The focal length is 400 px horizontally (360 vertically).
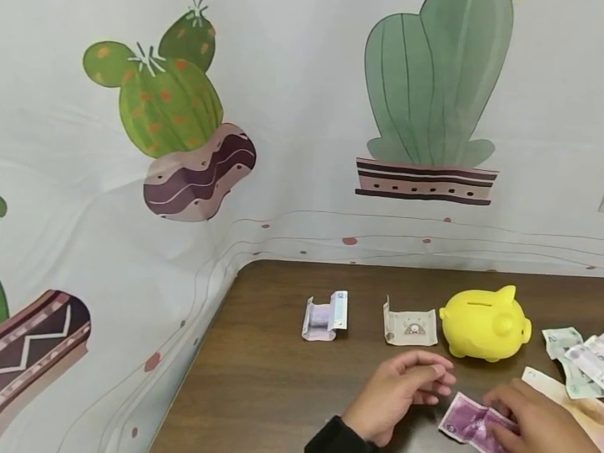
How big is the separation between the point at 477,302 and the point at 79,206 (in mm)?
474

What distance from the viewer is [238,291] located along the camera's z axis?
2.409 feet

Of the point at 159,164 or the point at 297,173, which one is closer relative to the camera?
the point at 159,164

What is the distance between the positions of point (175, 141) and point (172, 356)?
1.048 ft

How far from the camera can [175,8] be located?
393 mm

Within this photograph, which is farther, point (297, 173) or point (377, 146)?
point (297, 173)

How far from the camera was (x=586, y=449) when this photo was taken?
1.162ft

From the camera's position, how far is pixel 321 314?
2.145ft

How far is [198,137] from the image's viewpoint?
481 millimetres

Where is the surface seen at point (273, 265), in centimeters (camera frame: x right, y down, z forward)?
(-4.8, 7.9, 76.6)

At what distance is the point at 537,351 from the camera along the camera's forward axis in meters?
0.533

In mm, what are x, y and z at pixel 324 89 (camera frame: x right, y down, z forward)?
(27, -179, 471)

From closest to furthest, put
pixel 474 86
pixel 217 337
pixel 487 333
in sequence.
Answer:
pixel 474 86, pixel 487 333, pixel 217 337

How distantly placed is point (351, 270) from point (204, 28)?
0.471m

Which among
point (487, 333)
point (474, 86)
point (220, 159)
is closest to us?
point (474, 86)

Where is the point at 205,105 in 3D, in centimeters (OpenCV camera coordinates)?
(-10.5, -15.2, 47.8)

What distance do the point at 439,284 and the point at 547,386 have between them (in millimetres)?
233

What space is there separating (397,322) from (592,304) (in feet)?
1.055

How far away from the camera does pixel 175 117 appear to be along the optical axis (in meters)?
0.462

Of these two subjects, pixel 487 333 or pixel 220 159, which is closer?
pixel 487 333

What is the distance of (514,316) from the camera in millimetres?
484

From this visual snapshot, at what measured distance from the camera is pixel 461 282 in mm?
663

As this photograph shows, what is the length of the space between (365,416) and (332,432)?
0.037 metres
